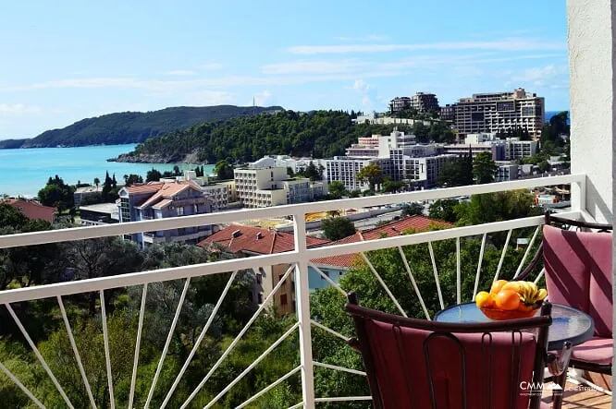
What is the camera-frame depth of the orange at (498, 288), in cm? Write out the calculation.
Edges: (503, 279), (492, 294)
True size across the view ≈ 4.7 cm
Size in pixels = sqrt((503 - 492)^2 + (294 - 279)^2) = 19 px
Focal length ≈ 650 px
Distance = focal length * true size / size in pixels = 650 * 4.7 / 19 = 160.8 cm
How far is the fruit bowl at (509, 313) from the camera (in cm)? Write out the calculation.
Edges: (480, 311), (538, 310)
True size across the view ≈ 14.3 cm
Size in pixels = sqrt((538 - 480)^2 + (311 - 310)^2) = 58 px
Distance = focal length * true size / size in pixels = 650 * 14.3 / 58 = 160.3 cm
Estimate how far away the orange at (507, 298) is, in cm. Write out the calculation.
Edges: (493, 299), (521, 299)
True size across the view ≈ 6.7 cm
Size in pixels = 521 - 493 = 28 px
Distance = focal length * true size / size in pixels = 650 * 6.7 / 28 = 155.5 cm
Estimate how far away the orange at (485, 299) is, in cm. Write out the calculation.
Edges: (474, 301), (494, 301)
True size across the view ≈ 4.8 cm
Size in pixels = 494 - 474 = 20 px
Distance = focal length * true size / size in pixels = 650 * 4.8 / 20 = 156.0 cm
